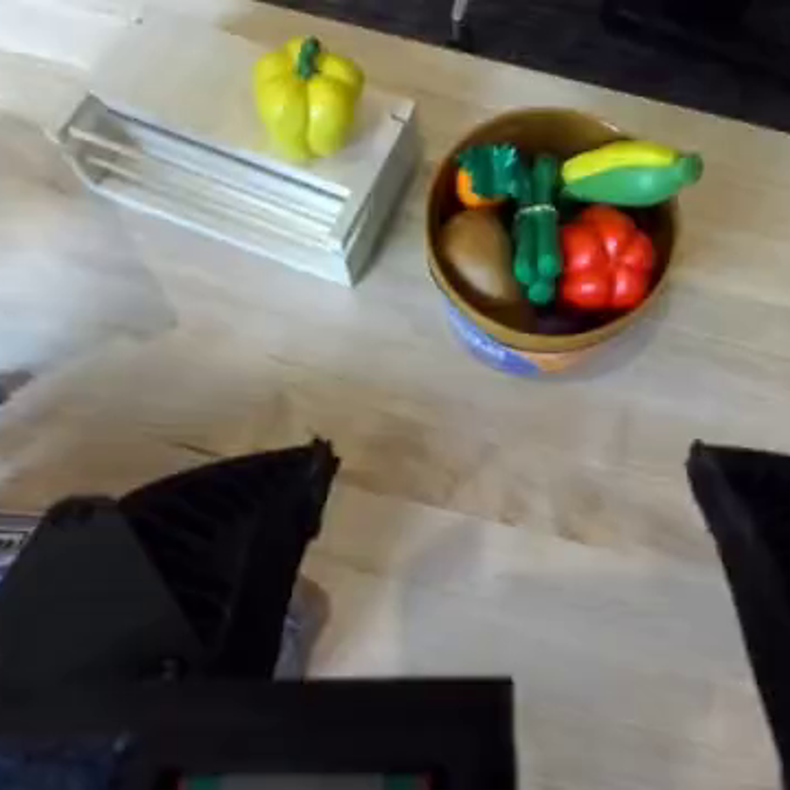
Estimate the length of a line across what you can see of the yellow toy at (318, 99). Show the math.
Actual size: about 5.2 cm
Endpoints: (257, 99), (356, 99)
Apparent size = 356 - 257 = 99 px
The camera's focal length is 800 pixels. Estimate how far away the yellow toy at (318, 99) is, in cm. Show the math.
Distance from the camera = focal length * actual size / apparent size = 800 * 5.2 / 99 = 42.0 cm
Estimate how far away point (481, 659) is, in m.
0.453
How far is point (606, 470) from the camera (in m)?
0.489
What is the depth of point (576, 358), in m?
0.463
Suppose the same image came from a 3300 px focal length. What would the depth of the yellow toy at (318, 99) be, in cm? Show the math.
Distance from the camera = focal length * actual size / apparent size = 3300 * 5.2 / 99 = 173.3 cm
